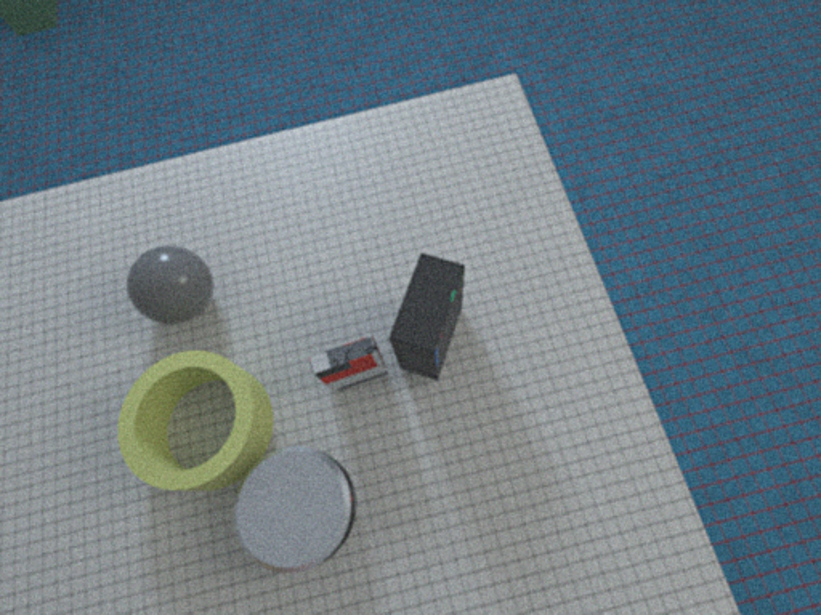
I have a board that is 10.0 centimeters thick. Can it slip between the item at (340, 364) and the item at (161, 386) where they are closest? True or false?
False.

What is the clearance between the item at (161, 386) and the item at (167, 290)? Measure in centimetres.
3.4 centimeters.

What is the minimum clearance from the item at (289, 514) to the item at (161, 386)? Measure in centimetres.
0.8 centimeters.

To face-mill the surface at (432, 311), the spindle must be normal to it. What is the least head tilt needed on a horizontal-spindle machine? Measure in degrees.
90 deg.

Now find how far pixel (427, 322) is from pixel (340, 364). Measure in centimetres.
6.9 centimeters.

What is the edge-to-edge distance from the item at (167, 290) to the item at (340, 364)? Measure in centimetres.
11.7 centimeters.

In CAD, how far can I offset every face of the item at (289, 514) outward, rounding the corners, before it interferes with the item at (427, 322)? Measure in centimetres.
8.8 centimeters.

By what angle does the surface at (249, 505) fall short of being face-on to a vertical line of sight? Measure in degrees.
0 deg.

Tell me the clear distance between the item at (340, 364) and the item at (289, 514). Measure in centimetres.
4.7 centimeters.

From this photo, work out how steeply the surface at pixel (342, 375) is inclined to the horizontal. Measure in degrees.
90 deg.

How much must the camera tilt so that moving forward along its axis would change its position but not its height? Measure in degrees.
69 deg.

